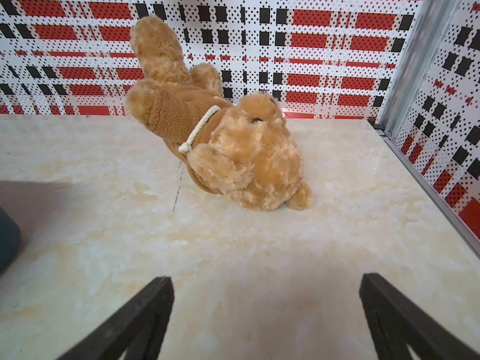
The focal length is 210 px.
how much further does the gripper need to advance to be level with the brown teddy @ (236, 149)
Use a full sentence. Projected onto the approach axis, the distance from the fingertips to the brown teddy @ (236, 149) comes to 0.118m.
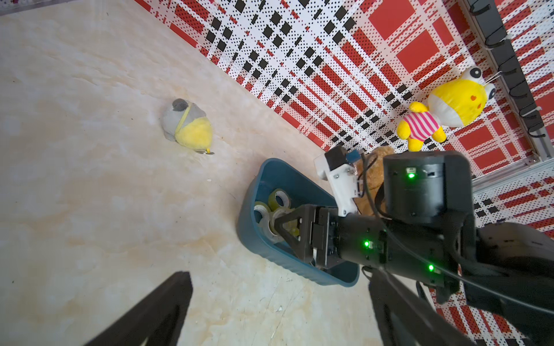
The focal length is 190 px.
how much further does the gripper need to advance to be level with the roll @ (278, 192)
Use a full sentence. Projected onto the approach axis, the distance from the fingertips to the roll @ (278, 192) comes to 0.271m.
